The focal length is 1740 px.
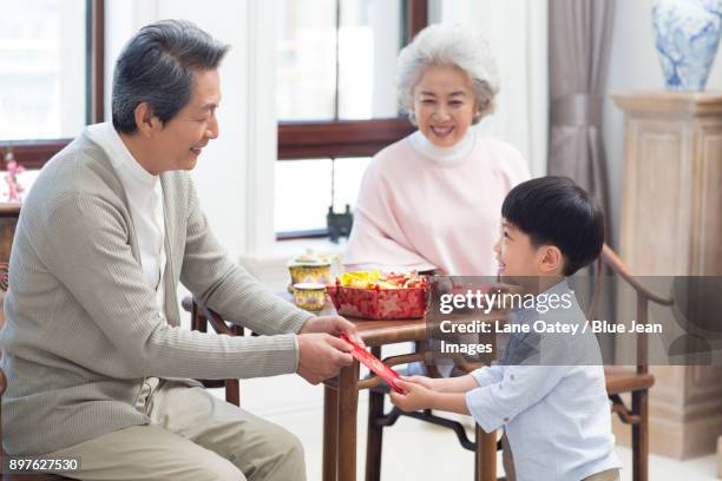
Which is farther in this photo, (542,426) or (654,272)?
(654,272)

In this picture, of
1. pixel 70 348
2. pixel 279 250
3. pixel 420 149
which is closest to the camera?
pixel 70 348

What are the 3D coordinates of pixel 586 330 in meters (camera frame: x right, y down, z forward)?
(0.46, 0.18, 3.51)

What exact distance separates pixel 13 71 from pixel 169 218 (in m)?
2.01

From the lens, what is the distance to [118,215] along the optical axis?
3529 millimetres

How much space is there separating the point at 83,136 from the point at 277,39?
2.76m

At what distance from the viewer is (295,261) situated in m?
4.46

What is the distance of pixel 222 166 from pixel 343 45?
94cm

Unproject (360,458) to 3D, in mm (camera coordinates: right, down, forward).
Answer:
(-2, 752, 5998)

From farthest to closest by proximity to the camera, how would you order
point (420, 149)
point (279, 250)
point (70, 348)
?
1. point (279, 250)
2. point (420, 149)
3. point (70, 348)

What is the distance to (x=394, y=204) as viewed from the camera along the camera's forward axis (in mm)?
5182

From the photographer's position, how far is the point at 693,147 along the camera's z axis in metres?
5.88

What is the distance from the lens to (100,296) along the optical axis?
11.2ft

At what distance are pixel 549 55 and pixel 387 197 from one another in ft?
5.87

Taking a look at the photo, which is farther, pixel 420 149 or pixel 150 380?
pixel 420 149

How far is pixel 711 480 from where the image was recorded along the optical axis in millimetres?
5769

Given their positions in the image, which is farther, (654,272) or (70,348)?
(654,272)

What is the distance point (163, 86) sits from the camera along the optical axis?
3.55 m

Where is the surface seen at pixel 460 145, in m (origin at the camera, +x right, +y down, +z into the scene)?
(0.30, -0.29, 5.28)

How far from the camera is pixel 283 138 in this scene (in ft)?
21.0

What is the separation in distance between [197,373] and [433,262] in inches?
65.9

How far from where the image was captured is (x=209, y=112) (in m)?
3.69

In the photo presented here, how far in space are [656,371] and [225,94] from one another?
1.82m
